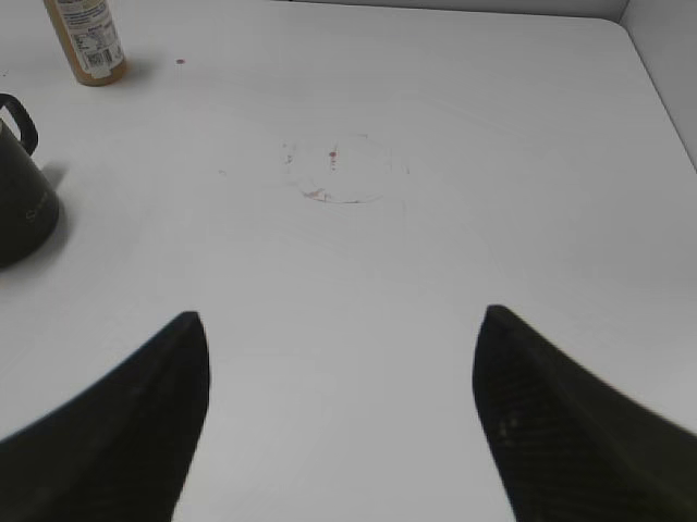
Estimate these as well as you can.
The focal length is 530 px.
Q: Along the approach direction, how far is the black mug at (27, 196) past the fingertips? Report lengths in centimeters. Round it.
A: Around 26 cm to go.
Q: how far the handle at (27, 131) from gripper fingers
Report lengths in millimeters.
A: Something like 415 mm.
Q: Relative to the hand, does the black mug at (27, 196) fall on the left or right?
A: Left, that's it.
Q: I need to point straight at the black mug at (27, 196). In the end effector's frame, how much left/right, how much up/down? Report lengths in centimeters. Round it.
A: It's 21 cm left and 5 cm down.
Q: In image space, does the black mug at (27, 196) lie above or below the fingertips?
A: In the picture, the black mug at (27, 196) is above the fingertips.
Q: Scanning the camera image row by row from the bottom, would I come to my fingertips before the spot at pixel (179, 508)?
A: No.
